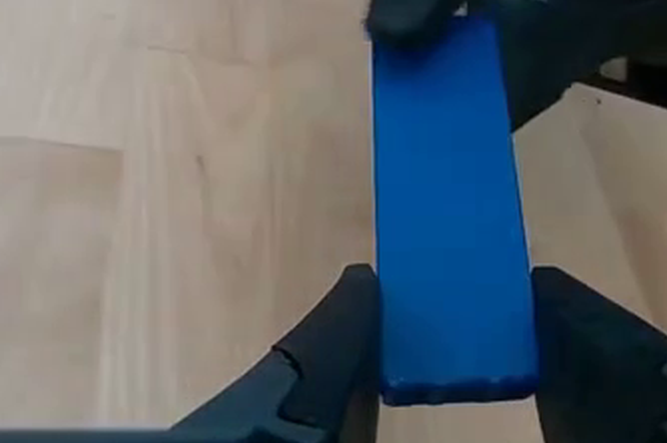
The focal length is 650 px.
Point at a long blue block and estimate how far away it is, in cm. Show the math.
Location: (452, 260)
Edges: (377, 214), (520, 207)
Span in pixels = √((520 − 377)² + (214 − 207)²) = 143 px
Real span ≈ 2.3 cm
Depth = focal length × real span ÷ span in pixels = 650 × 2.3 ÷ 143 = 10.5 cm
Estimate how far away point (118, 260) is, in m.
0.179
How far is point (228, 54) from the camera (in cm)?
23.5
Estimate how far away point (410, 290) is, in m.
0.098
